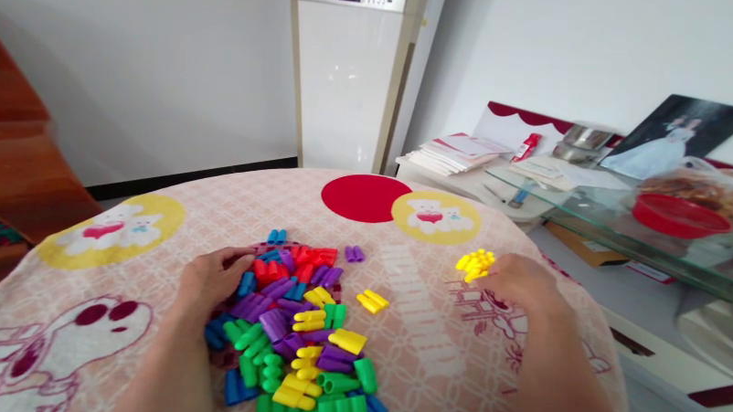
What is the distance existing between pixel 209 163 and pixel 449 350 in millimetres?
1442

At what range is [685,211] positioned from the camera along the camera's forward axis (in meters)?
0.622

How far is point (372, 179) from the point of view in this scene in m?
0.737

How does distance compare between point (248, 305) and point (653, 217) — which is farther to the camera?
point (653, 217)

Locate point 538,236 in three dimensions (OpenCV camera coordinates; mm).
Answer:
(686, 159, 1109)

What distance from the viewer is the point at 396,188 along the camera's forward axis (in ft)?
2.328

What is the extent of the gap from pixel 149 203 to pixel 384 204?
456 millimetres

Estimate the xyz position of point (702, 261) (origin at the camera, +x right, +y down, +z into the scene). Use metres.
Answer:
(0.802, 0.172, 0.640)

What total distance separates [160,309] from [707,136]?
4.416 feet

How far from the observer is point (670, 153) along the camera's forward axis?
0.848 meters

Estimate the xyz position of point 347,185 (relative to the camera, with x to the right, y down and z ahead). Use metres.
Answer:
(-0.044, -0.064, 0.696)

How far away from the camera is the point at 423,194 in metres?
0.693

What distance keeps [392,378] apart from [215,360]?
20.3 centimetres

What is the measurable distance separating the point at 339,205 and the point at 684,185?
85.3 centimetres

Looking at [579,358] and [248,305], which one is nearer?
[579,358]

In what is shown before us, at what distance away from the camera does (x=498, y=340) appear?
0.359 m

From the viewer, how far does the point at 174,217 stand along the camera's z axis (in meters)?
0.528

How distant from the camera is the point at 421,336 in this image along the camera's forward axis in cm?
35.5

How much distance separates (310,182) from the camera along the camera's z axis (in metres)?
0.691

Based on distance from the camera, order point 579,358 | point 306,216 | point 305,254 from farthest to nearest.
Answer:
point 306,216 → point 305,254 → point 579,358

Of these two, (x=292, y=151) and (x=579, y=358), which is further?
(x=292, y=151)

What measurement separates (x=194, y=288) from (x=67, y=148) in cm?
121.8

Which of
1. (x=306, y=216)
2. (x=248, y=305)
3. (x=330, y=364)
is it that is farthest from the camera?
(x=306, y=216)
